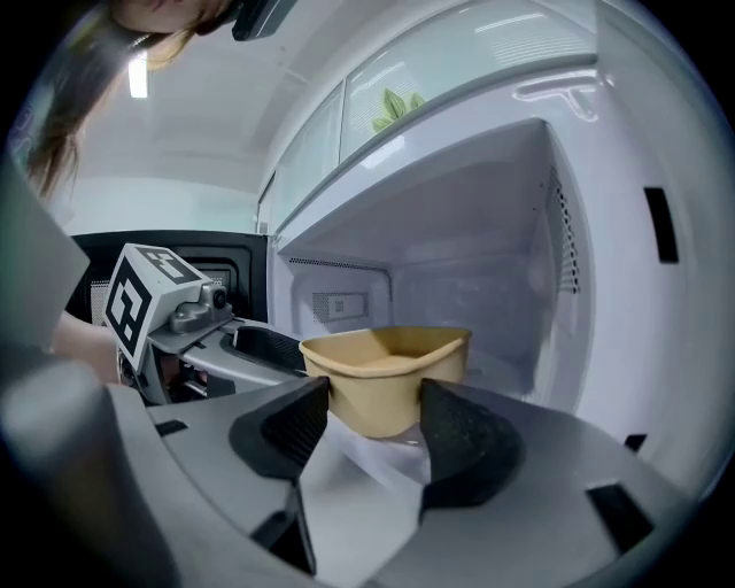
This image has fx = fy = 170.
Q1. Which one is closer to the lens, pixel (378, 337) or pixel (307, 432), in this image?
A1. pixel (307, 432)

Q2. Along the viewing direction, how far away is the sticker located at (340, 304)? Use centimetres. Number only.
A2. 33.5

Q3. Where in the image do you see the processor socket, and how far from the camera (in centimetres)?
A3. Not in frame.

Q4. Identify whichever of pixel (300, 270) and pixel (323, 329) lies farther from the camera.
A4. pixel (323, 329)

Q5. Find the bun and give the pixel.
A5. Not in frame.

Q6. Point to a microwave, then give the depth in centimetres.
A6. (482, 265), 26.9 cm

